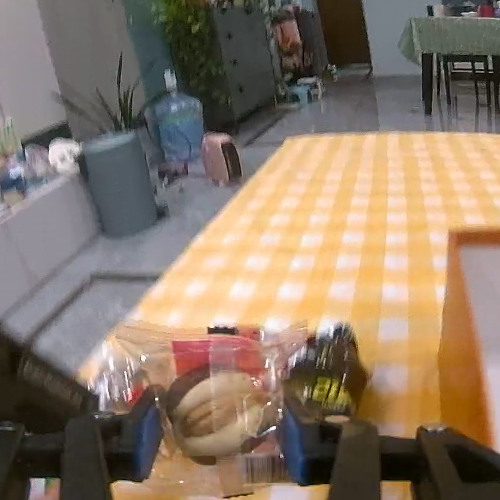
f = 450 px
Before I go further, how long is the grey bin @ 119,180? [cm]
A ruler laid along the grey bin @ 119,180 would read about 41.3 cm.
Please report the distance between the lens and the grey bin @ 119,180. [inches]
The grey bin @ 119,180 has a depth from the camera of 65.5 in.
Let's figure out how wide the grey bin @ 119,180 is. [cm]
The grey bin @ 119,180 measures 24.4 cm across.
